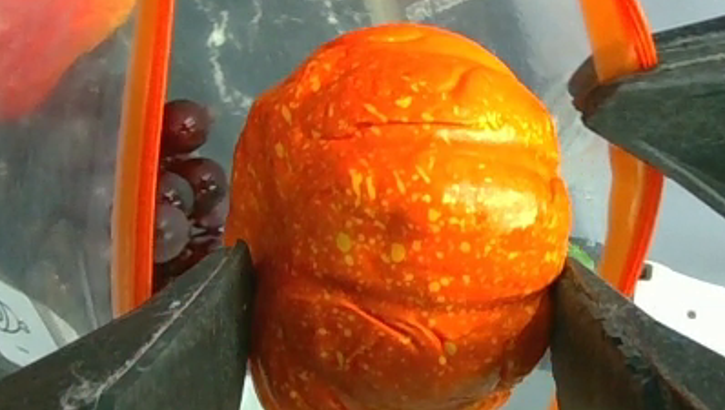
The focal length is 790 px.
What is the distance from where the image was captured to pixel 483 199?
0.118m

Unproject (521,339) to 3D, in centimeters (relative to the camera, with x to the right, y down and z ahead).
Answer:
(2.6, 2.1, 12.6)

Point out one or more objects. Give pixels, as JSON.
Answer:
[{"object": "open zipper", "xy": [141, 84]}]

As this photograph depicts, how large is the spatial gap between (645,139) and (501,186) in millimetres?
60

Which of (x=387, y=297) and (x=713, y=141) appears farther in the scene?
(x=713, y=141)

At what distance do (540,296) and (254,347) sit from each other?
0.049m

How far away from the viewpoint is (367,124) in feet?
0.399

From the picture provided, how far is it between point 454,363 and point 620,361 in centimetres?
3.4

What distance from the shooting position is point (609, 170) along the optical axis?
0.625 feet

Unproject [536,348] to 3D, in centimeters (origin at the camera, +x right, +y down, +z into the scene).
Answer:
(2.9, 2.3, 12.9)

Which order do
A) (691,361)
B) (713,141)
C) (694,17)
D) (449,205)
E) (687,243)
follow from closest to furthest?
(691,361), (449,205), (713,141), (694,17), (687,243)

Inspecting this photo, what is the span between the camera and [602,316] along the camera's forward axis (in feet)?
0.348

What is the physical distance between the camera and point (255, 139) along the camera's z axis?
0.441ft

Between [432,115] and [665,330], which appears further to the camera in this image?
[432,115]

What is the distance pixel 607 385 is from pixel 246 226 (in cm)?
6.8

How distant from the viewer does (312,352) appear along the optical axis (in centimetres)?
12.4

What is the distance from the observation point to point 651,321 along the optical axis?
103mm

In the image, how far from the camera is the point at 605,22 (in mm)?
159
